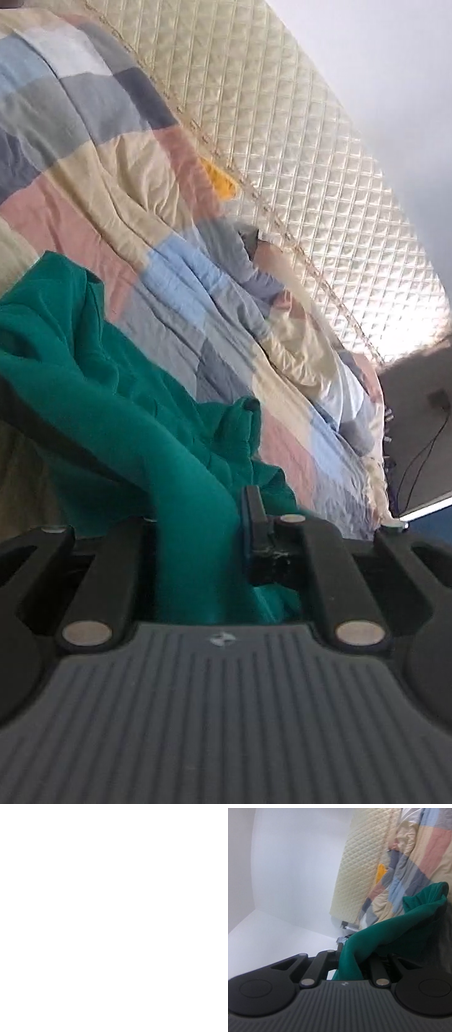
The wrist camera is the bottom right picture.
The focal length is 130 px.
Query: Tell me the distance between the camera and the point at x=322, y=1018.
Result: 1.5 inches.
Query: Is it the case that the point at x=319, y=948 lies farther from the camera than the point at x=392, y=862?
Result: Yes.
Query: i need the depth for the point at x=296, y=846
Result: 53.0 inches.
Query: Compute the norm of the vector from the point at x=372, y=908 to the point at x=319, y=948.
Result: 43.1 inches.
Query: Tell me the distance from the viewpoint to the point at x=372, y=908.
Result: 44.0 inches.
